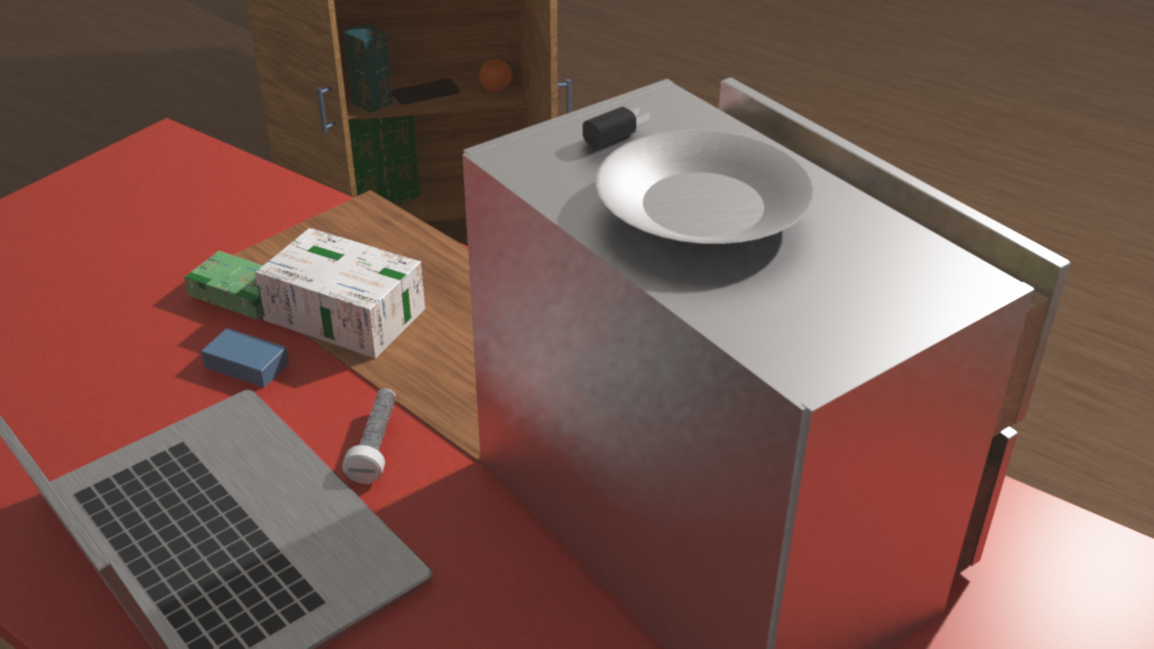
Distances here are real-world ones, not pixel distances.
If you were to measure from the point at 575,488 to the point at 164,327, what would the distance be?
57.6 cm

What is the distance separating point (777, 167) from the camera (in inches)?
38.28

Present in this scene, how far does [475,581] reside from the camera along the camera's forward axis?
111.0 centimetres

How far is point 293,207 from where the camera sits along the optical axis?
1.595 meters

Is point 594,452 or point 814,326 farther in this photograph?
point 594,452

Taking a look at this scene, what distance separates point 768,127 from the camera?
1.120m

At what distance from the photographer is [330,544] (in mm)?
1128

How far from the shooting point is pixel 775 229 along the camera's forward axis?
0.894 m

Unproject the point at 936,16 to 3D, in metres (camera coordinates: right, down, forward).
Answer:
(1.218, -1.043, 4.266)

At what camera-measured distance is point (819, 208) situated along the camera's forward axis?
0.956 meters

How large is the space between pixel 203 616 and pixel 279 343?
0.386 metres

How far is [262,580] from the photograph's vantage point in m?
1.094

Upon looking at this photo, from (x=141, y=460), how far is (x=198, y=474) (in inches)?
2.52

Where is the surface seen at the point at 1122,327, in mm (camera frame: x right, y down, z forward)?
(1258, 7, 2902)

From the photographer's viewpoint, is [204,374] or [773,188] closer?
[773,188]

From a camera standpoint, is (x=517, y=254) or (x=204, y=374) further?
(x=204, y=374)

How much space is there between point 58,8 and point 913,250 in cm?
405.8
